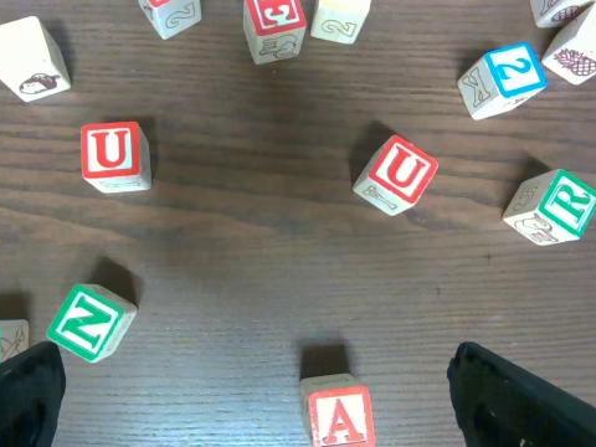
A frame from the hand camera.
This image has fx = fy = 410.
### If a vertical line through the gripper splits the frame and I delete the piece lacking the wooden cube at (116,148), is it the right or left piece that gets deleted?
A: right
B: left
A: right

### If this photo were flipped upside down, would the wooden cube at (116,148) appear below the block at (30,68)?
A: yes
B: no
B: no

